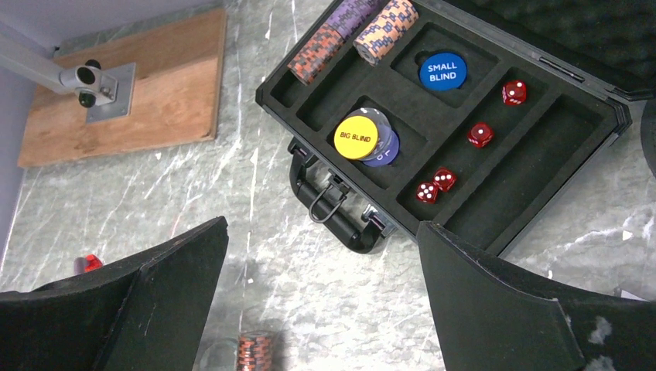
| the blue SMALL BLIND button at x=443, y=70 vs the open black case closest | the open black case |
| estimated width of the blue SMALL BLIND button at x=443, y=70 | 4.9 cm |
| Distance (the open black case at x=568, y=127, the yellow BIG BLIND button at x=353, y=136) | 20.6 cm |
